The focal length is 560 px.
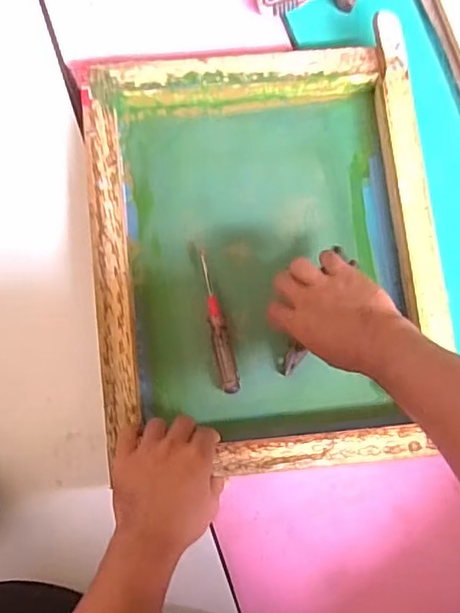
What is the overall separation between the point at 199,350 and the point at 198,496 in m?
0.180

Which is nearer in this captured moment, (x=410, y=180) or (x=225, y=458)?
(x=225, y=458)

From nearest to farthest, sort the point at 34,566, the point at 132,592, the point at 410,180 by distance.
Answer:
the point at 132,592 < the point at 34,566 < the point at 410,180

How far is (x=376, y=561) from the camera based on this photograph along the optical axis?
0.553 meters

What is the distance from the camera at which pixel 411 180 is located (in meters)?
0.643

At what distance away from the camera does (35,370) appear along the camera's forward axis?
62.5 cm

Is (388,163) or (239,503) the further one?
(388,163)

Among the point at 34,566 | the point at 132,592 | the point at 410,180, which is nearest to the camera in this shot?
the point at 132,592

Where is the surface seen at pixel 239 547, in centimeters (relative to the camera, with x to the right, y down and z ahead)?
(1.0, 25.2, 56.4)

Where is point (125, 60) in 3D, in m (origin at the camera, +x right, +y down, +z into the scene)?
(-0.116, -0.272, 0.674)

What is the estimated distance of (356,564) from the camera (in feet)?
1.817

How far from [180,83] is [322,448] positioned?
17.21 inches

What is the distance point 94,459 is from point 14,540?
0.371 ft

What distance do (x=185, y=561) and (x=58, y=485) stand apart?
0.509 ft

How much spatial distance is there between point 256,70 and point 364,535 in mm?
528

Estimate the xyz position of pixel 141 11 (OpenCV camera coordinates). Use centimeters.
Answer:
(-10.7, -35.6, 74.3)

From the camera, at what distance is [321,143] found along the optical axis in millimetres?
688

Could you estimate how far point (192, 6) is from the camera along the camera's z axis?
74.7cm

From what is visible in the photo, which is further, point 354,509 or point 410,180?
point 410,180

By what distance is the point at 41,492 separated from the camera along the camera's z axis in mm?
576

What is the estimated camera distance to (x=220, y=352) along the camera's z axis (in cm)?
60.9

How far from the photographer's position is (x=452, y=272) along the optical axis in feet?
2.157

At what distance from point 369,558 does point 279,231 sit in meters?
0.374
